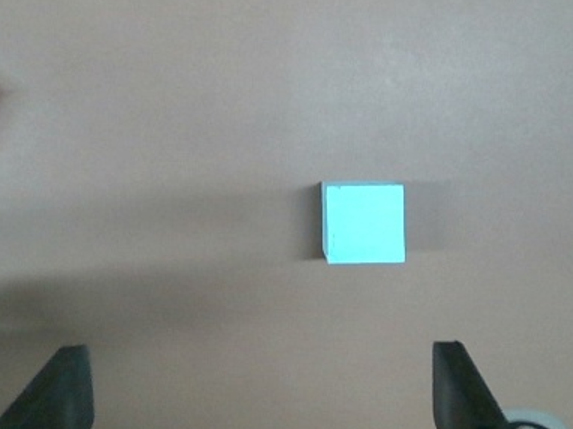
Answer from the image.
How wide does the light blue cube measure in inches?
2.4 in.
Estimate depth: the light blue cube. (in inches)
17.3 in.
